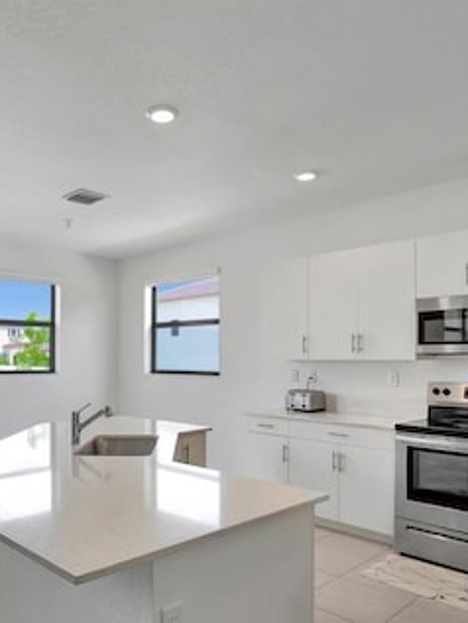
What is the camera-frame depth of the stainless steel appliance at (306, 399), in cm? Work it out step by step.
Edges: (285, 400), (327, 400)
Physical span across the line of sight ≈ 36.3 cm
Span in the image = 327 - 285 = 42 px
Focal length ≈ 530 px
Distance = focal length * physical span / span in the image = 530 * 36.3 / 42 = 458.1 cm
